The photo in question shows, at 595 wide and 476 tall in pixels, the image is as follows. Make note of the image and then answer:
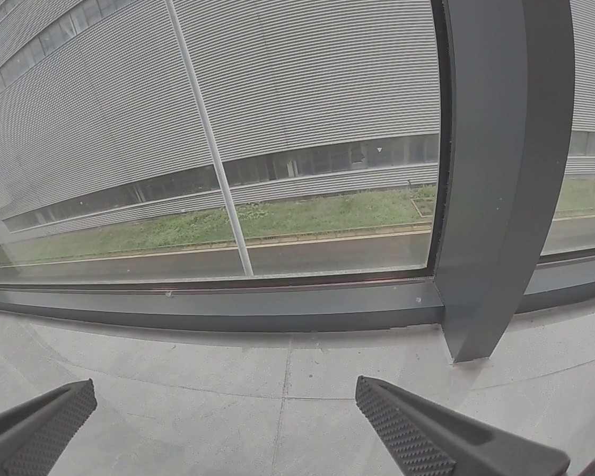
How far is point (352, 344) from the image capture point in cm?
45.3

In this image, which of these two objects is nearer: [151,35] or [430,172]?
[151,35]

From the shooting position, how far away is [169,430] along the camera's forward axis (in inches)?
13.03

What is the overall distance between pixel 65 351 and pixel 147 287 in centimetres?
25.5

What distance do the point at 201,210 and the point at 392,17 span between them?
41.7 centimetres

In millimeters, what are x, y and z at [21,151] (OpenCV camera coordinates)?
(-575, -200, 384)

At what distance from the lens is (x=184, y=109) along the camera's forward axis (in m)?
0.373

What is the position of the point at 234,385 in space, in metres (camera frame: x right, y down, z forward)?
(-0.091, 0.236, 0.401)

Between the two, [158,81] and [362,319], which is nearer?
[158,81]

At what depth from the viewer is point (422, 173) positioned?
42.1 cm

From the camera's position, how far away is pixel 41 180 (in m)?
0.424

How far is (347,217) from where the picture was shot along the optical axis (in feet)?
1.521

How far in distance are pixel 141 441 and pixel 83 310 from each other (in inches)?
14.51

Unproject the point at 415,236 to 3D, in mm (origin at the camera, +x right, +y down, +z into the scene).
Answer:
(204, -4, 477)

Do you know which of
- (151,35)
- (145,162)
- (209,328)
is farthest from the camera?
(209,328)

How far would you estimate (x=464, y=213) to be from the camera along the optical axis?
0.367m

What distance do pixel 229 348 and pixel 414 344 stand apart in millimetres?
315

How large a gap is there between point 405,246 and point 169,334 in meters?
0.476

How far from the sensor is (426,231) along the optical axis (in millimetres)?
470

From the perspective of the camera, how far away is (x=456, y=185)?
1.247 ft

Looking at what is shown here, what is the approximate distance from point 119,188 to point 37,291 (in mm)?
524

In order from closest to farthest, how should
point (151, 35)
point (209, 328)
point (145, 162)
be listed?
point (151, 35)
point (145, 162)
point (209, 328)

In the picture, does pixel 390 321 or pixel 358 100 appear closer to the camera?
pixel 358 100
